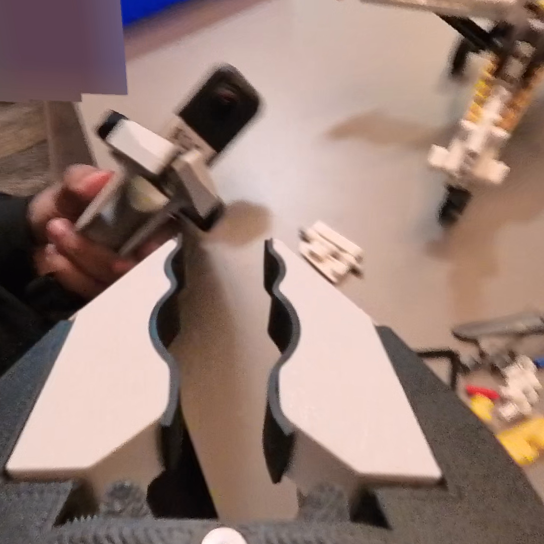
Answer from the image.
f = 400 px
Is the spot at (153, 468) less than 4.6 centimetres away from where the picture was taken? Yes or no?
no
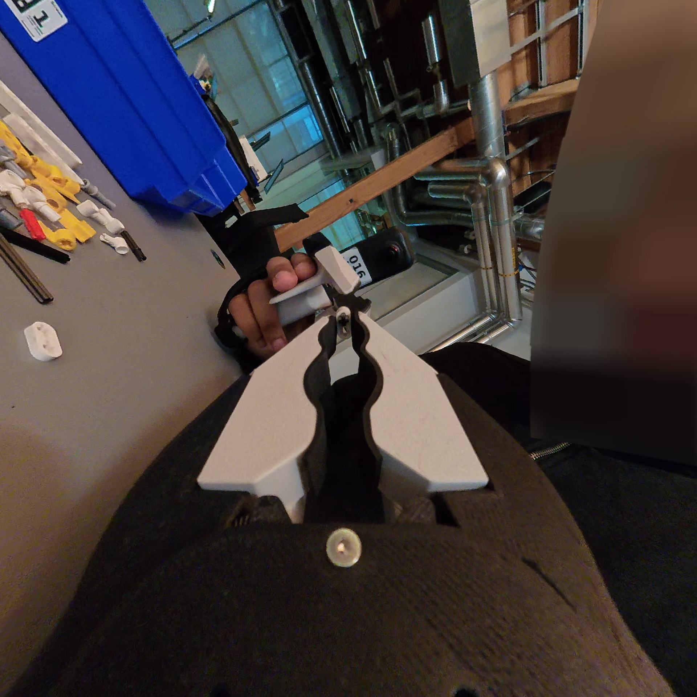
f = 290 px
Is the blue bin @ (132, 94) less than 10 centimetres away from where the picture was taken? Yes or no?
no
